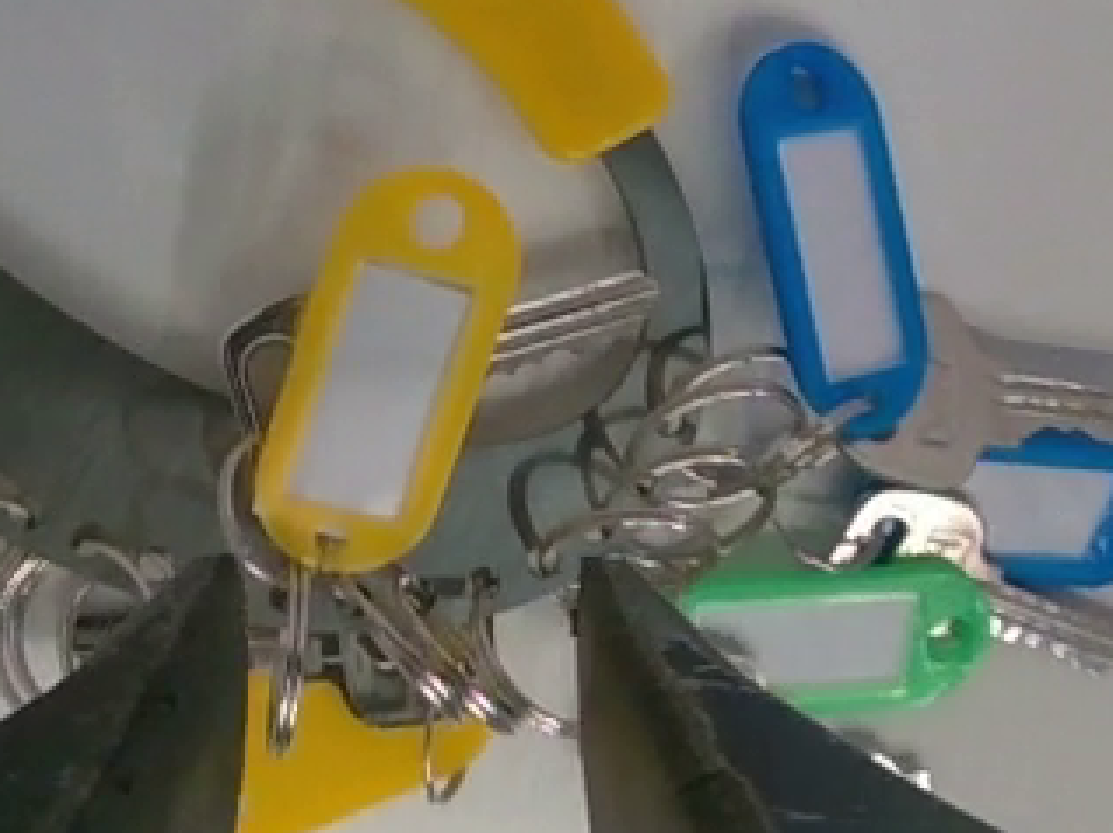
From the camera's angle, does the yellow tag at (411,295) head right if it's pushed at the green-tagged key at (866,638)?
A) yes
B) no

A

From the camera's angle, does the yellow tag at (411,295) head right if it's pushed away from the small blue key at (834,225)?
A) no
B) yes

A

Reading the image from its top edge downward, does the small blue key at (834,225) come after the green-tagged key at (866,638)?
A) no
B) yes

A

